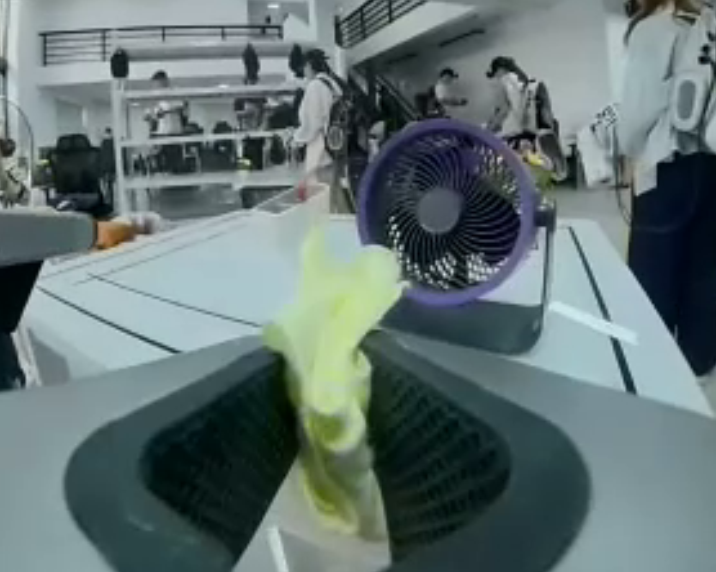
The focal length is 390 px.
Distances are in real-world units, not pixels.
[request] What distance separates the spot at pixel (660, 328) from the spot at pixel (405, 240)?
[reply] Approx. 248 mm
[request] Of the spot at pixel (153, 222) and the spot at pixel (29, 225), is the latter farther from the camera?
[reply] No
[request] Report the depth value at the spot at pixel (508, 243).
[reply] Approx. 308 mm
